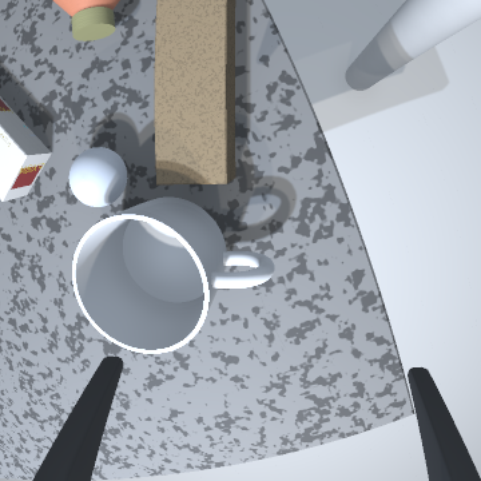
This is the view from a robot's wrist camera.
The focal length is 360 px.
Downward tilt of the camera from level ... 73°
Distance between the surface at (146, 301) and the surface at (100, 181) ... 10 centimetres
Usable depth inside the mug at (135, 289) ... 7 centimetres
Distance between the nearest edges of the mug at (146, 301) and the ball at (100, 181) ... 1 centimetre
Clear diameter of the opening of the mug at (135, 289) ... 8 centimetres
